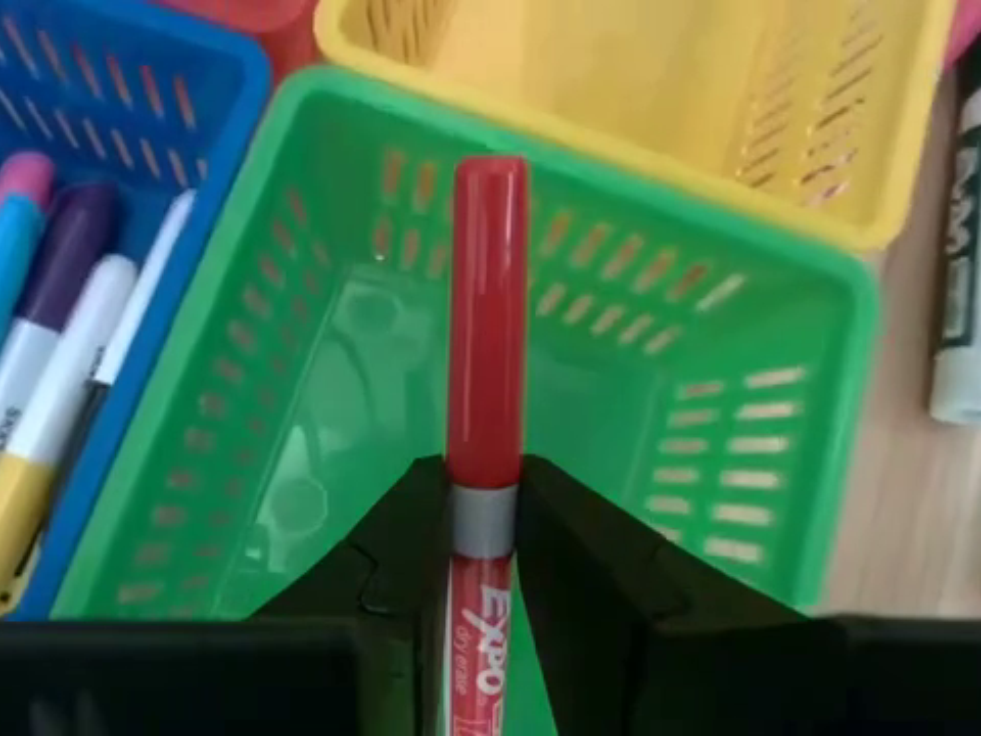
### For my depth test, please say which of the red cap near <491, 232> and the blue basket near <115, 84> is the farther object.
It would be the blue basket.

